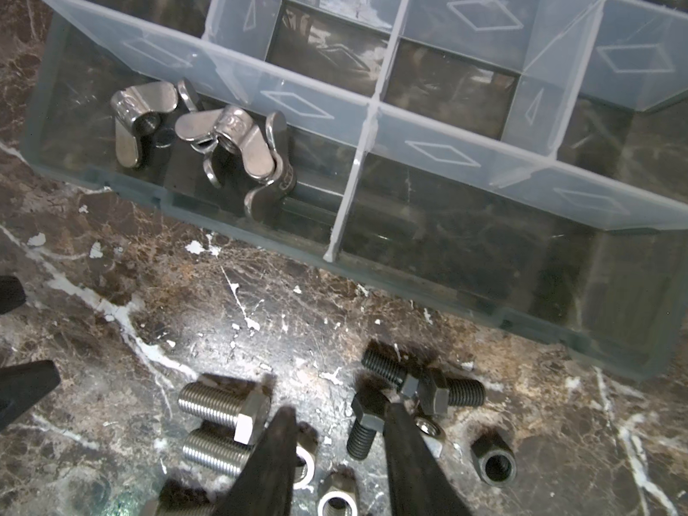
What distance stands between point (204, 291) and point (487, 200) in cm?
17.8

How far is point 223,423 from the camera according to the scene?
16.3cm

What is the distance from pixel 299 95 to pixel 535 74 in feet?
0.398

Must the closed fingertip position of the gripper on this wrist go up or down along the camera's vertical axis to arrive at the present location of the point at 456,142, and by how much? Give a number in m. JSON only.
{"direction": "up", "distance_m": 0.095}

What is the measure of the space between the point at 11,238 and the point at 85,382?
97 millimetres

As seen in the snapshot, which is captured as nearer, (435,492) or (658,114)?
(435,492)

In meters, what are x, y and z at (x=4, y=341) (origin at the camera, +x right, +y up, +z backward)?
(-0.217, -0.049, -0.182)

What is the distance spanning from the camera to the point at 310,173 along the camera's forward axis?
0.172 m

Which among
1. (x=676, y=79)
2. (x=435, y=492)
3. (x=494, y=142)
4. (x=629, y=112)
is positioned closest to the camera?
(x=435, y=492)

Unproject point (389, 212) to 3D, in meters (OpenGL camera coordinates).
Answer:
(0.027, 0.025, -0.172)

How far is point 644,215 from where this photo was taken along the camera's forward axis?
13.1cm

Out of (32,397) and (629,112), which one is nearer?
(32,397)

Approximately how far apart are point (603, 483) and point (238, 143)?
0.904ft

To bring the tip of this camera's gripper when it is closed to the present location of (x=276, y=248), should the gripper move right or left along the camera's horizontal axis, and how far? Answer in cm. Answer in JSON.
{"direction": "left", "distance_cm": 2.9}

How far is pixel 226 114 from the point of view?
0.146 m

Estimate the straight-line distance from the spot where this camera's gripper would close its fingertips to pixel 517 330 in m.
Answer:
0.086

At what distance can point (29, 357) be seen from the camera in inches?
7.15

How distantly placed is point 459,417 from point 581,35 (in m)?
0.184

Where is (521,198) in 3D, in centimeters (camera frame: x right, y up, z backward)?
(9.8, 3.1, -16.2)

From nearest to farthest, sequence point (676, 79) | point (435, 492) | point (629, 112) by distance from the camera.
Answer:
point (435, 492)
point (676, 79)
point (629, 112)

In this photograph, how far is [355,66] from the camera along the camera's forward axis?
170 mm

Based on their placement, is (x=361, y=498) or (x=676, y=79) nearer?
(x=676, y=79)

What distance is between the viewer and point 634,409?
173 mm

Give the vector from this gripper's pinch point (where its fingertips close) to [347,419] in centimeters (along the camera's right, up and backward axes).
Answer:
(0.3, -4.1, -8.2)

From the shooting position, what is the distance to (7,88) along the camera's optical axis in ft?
0.583

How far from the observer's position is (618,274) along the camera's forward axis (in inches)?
6.03
